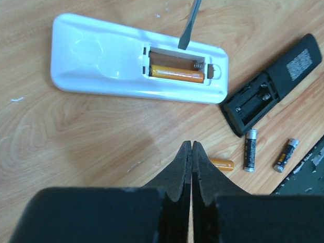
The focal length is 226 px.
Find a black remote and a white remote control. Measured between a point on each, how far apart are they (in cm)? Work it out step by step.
Black remote: pixel (273, 84), depth ≈ 22.7 cm
White remote control: pixel (104, 55), depth ≈ 14.4 cm
Gap across the image ≈ 13.8 cm
Depth gap = 22.7 − 14.4 = 8.3 cm
Total distance = √(gap across the image² + depth gap²) = √(13.8² + 8.3²) = 16.1 cm
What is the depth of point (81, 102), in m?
0.156
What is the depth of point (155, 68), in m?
0.162
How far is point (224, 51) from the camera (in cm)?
19.5
